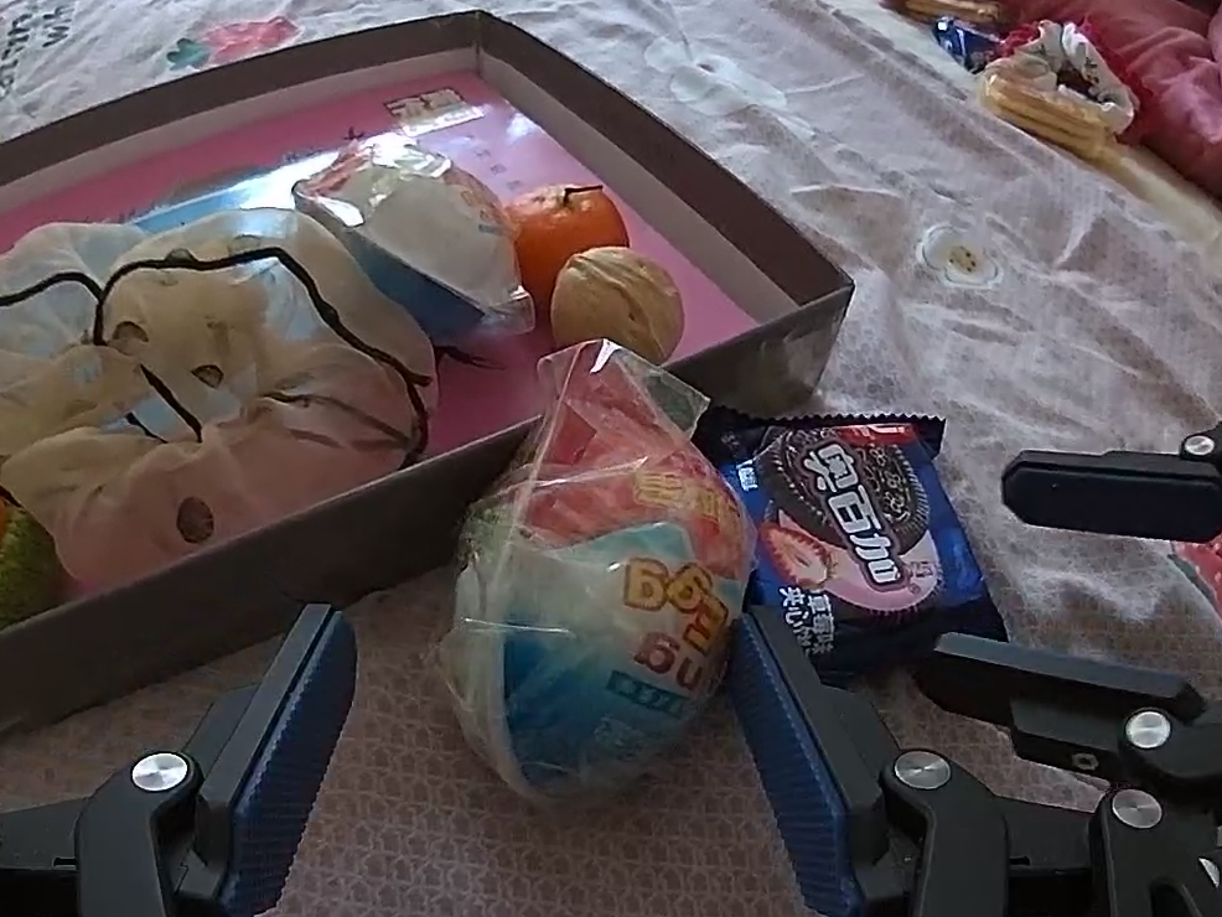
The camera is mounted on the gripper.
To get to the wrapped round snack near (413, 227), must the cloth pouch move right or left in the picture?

Right.

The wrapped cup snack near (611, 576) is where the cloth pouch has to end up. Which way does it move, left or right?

Right.

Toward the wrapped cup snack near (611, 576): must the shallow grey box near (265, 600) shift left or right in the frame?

Right.

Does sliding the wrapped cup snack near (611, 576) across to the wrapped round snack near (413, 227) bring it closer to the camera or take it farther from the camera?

Farther.

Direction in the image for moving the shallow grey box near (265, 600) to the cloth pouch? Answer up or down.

Up.

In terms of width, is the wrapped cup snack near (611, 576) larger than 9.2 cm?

No.

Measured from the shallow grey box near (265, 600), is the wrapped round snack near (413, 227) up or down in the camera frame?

Up.

